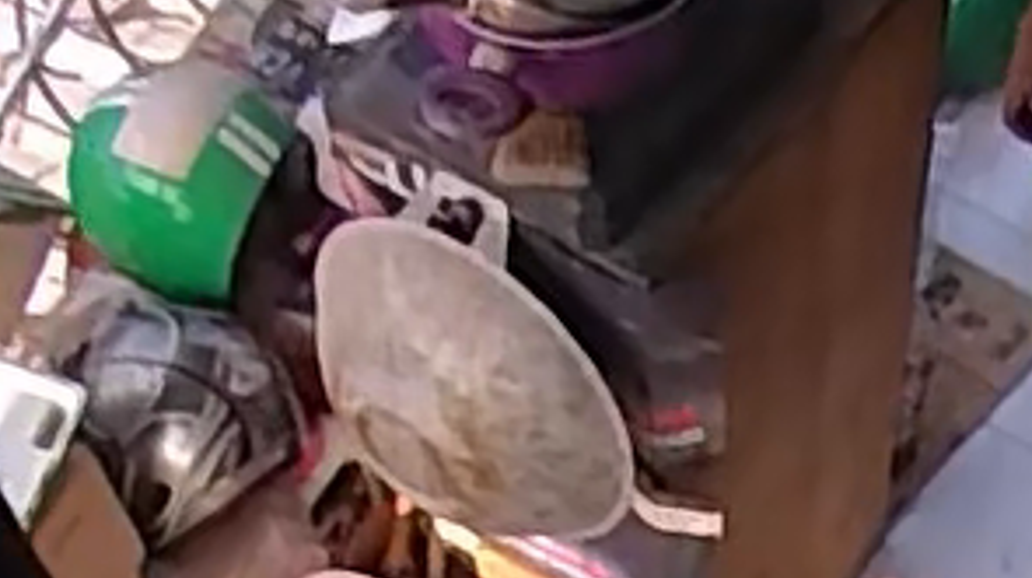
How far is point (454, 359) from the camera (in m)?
1.735
